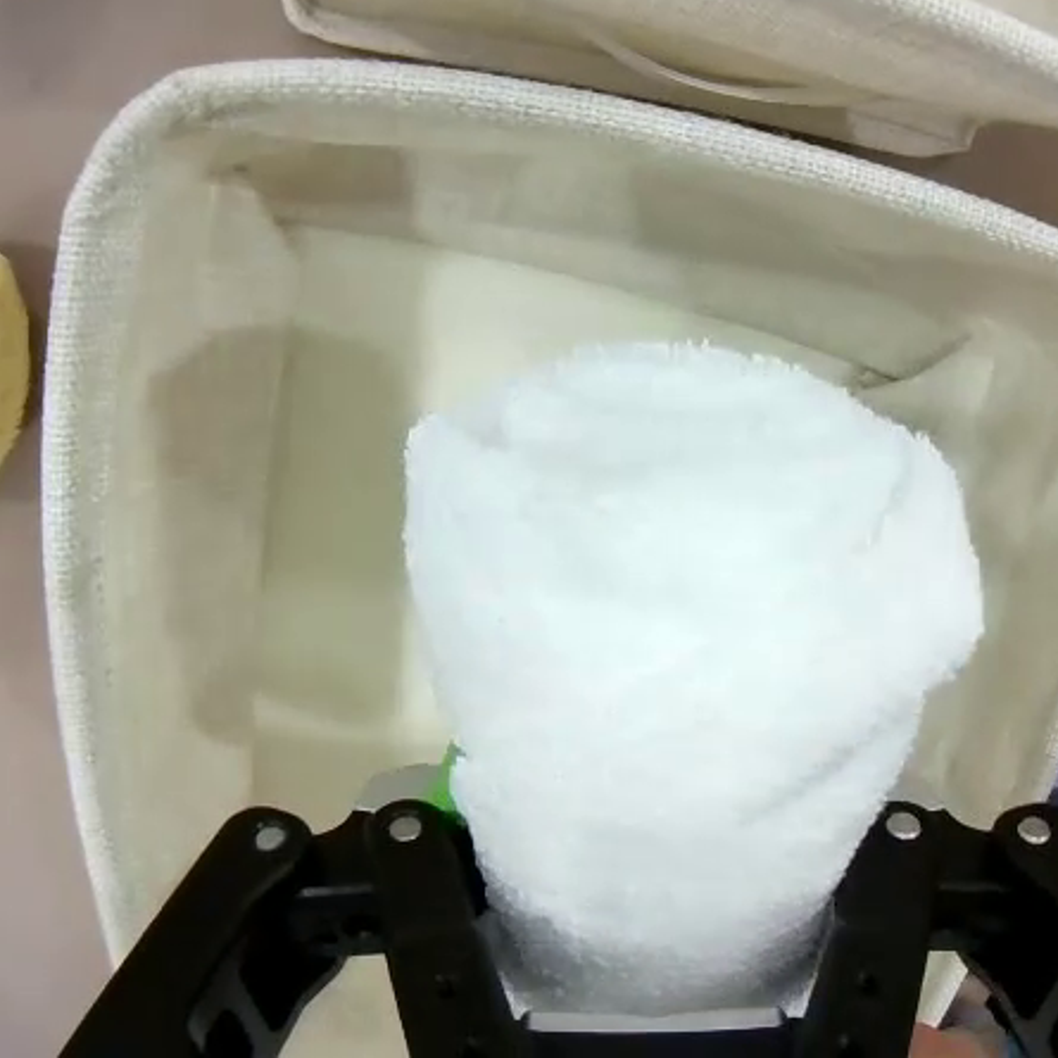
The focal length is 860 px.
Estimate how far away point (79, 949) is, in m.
0.28
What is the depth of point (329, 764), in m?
0.27
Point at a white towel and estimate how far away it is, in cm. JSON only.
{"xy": [695, 571], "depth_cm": 8.4}
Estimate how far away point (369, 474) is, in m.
0.25
